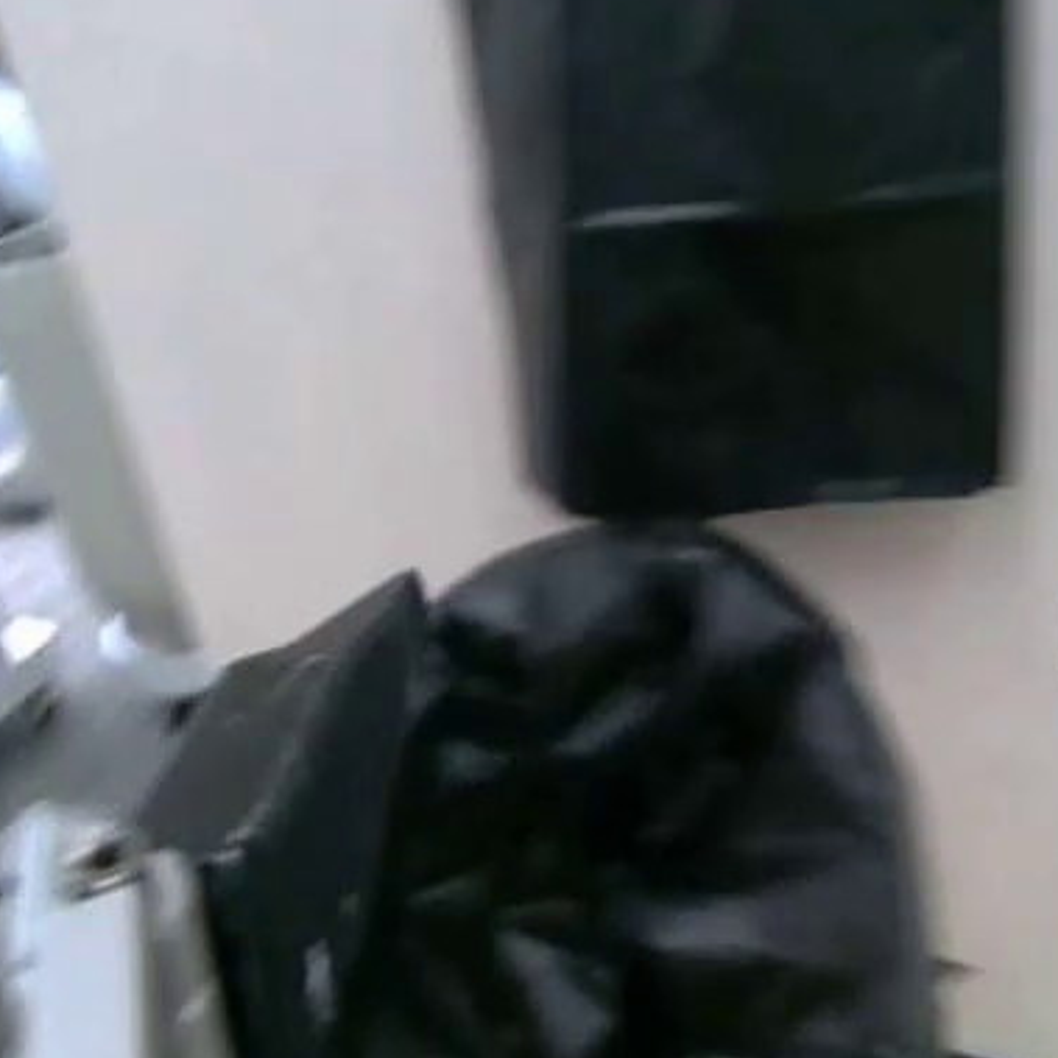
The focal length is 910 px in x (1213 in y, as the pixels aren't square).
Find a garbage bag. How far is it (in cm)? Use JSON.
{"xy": [746, 127], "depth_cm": 40.5}
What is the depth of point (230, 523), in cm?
68.7
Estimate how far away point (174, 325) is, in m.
0.635
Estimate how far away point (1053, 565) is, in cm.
47.8
